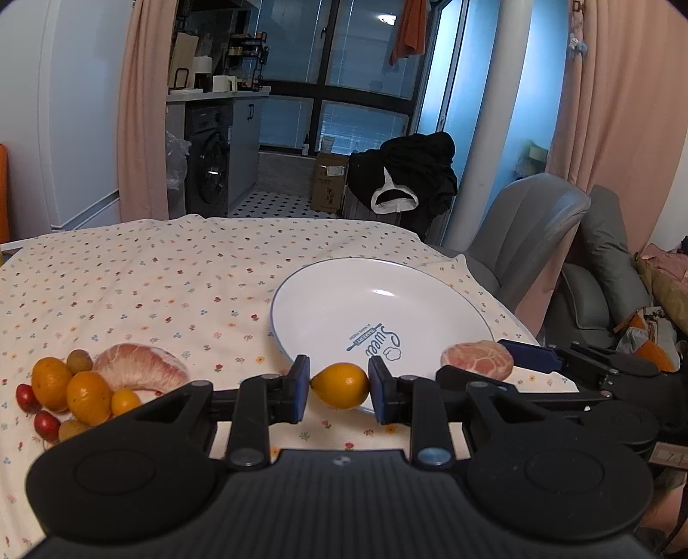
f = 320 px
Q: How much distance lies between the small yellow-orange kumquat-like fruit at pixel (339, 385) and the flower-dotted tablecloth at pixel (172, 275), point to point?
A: Roughly 11.3 inches
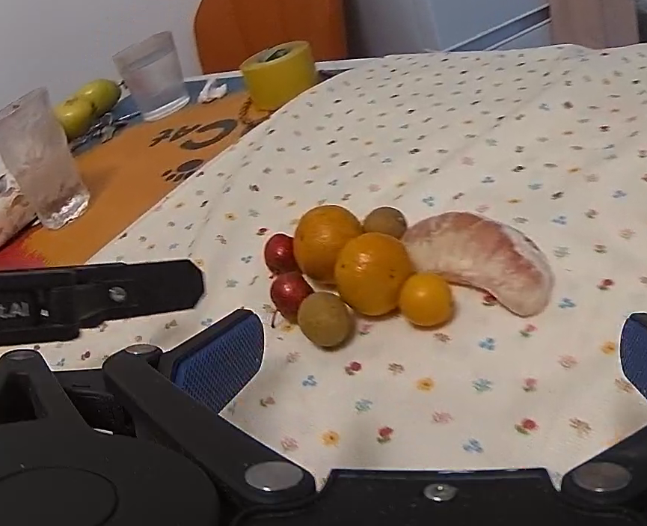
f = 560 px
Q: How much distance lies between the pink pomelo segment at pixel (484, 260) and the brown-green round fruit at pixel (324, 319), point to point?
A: Roughly 3.2 inches
